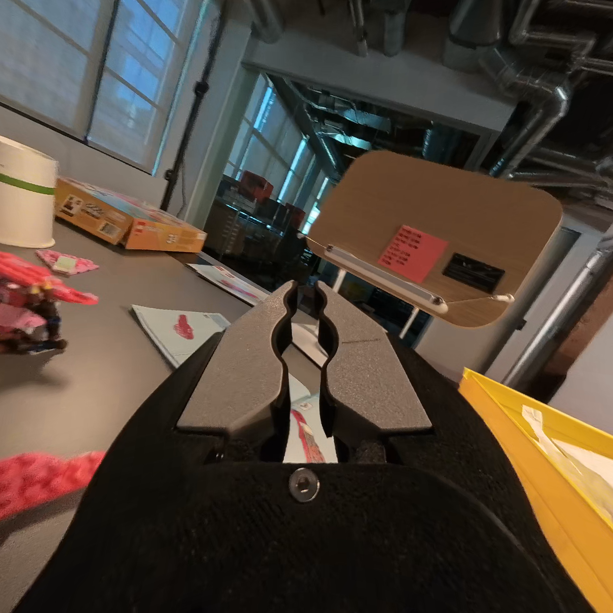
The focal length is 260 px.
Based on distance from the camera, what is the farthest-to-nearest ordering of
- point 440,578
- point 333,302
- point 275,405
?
1. point 333,302
2. point 275,405
3. point 440,578

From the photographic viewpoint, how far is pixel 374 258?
43.1 centimetres

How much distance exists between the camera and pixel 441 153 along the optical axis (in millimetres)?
3722

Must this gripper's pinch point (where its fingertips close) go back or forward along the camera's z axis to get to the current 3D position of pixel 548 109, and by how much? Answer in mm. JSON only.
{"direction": "forward", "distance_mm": 1919}

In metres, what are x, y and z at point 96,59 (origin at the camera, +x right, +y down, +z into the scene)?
(-1.866, -2.198, 2.289)

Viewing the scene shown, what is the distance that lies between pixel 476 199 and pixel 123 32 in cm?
362.7

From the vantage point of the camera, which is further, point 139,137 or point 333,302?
point 139,137

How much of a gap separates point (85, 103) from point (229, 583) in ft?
11.876

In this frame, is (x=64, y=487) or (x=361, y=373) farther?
(x=64, y=487)

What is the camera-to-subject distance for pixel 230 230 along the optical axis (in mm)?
3801

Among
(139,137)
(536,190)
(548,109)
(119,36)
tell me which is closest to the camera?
(536,190)

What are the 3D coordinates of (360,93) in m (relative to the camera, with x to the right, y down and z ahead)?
(0.558, -2.199, 2.654)

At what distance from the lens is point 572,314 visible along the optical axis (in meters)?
2.234

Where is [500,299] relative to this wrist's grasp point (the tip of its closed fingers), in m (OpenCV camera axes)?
(0.261, 0.004, 0.192)

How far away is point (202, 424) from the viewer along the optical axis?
0.214 ft

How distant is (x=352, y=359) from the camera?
8.4 cm

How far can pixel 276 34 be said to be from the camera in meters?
2.806

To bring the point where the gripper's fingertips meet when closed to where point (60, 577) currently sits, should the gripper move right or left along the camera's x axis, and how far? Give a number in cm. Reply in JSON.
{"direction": "left", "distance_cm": 4.0}

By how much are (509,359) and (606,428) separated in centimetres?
148.6

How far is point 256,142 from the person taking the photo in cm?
435.6

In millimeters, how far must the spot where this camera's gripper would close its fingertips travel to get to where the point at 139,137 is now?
3787

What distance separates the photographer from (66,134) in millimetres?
2312

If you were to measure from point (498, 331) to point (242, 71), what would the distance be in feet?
15.448

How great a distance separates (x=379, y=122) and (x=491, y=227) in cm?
396.4

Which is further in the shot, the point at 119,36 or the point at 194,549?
the point at 119,36

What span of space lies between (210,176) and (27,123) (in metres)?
1.698

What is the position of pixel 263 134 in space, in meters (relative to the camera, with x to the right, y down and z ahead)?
(-0.735, -2.944, 4.404)
